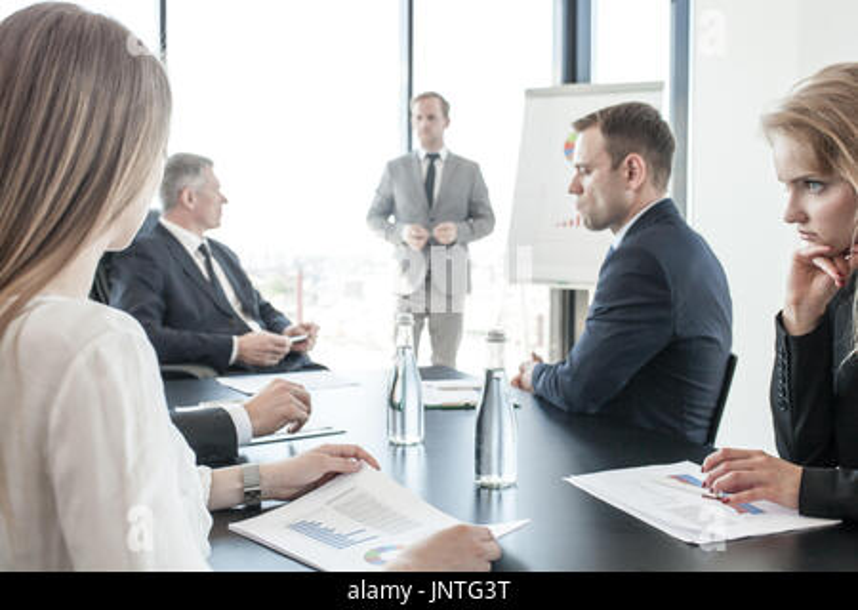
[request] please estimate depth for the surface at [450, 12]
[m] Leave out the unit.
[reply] 5.23
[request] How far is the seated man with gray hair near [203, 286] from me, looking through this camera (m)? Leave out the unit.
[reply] 3.73
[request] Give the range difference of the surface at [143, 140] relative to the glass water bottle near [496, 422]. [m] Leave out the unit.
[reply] -0.37
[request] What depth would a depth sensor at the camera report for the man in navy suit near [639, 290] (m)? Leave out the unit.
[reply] 2.72
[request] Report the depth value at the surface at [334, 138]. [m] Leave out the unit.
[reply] 5.07
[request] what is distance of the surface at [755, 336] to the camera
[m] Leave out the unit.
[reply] 4.39
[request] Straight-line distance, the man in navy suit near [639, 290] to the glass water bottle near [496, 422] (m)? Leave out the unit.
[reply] 0.68
